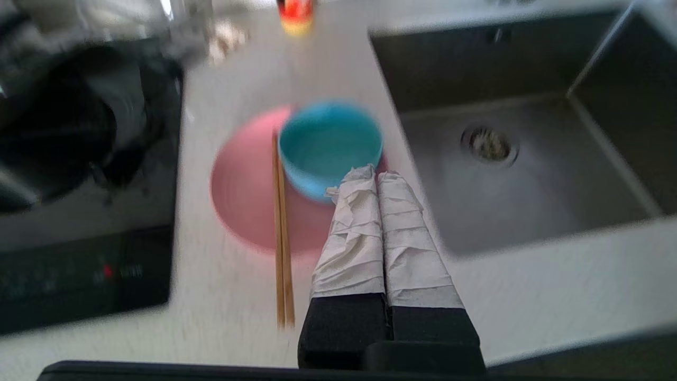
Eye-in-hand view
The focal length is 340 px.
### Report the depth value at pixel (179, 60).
approx. 19.5 inches

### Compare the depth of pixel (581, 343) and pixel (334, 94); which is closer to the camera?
pixel (581, 343)

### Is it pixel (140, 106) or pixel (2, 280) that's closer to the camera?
pixel (2, 280)

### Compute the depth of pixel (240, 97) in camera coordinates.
approx. 18.9 inches

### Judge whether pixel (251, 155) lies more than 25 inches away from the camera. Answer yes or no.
no

